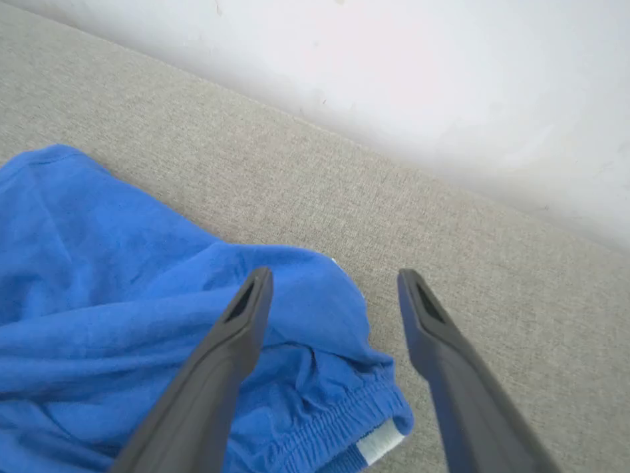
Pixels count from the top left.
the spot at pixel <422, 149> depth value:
323 mm
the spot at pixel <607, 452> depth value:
193 mm
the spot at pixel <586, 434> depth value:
196 mm
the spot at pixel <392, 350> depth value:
202 mm
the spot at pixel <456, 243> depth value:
246 mm
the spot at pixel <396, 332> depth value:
210 mm
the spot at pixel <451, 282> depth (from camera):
230 mm
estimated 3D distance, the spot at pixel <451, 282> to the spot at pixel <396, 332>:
58 mm
